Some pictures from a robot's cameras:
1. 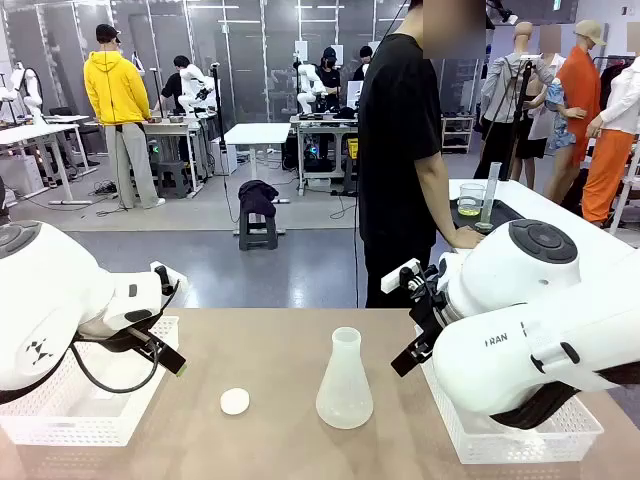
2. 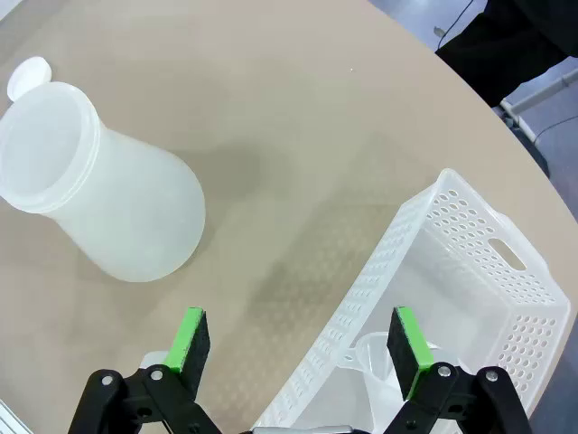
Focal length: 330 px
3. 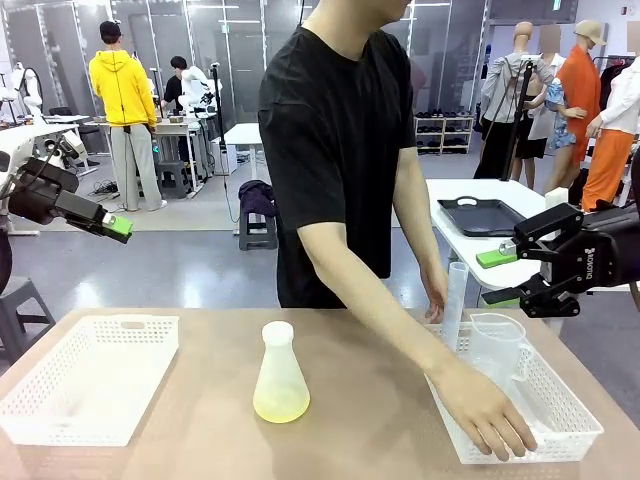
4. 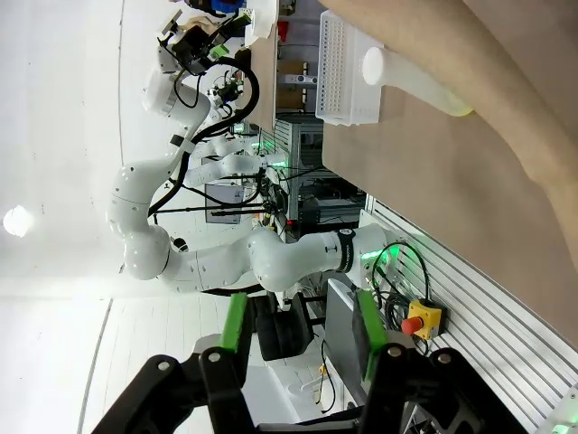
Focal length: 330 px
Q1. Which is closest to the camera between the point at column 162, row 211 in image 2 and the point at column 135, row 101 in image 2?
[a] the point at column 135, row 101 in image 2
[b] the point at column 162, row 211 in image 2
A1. b

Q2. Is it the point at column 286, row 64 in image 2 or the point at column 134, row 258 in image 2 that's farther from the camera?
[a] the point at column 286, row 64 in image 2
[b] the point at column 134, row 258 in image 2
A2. a

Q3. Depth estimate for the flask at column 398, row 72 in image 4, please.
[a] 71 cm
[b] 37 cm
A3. b

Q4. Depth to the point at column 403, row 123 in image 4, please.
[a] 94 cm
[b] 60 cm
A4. b

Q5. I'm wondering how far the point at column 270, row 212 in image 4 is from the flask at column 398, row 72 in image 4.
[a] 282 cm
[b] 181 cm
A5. b

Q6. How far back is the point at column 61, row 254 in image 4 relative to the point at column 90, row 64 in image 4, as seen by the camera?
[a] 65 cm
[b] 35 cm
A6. a

